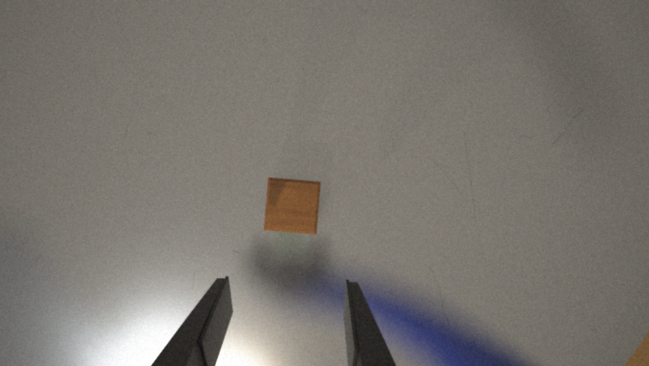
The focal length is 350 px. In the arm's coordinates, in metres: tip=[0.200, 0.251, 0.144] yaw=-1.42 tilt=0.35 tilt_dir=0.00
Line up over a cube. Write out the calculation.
Cube: pixel (292, 206)
Where the gripper would land: (290, 262)
Gap right in the picture ≈ 0.001 m
Gap up in the picture ≈ 0.033 m
Picture right, in the arm's axes = (cos(yaw), sin(yaw)) = (cos(-1.42), sin(-1.42)) = (0.150, -0.989)
Picture up, in the arm's axes = (-sin(yaw), cos(yaw)) = (0.989, 0.150)
Move = gap right * picture right + gap up * picture up = 0.001 * (0.150, -0.989) + 0.033 * (0.989, 0.150) = (0.033, 0.004) m
Goal = tip + move = (0.200, 0.251) + (0.033, 0.004) = (0.233, 0.255) m
Length of the move = sqrt(0.033^2 + 0.004^2) = 0.033 m
Lined up to begin with (within 0.02 m)? 0.033 >= 0.02, so no
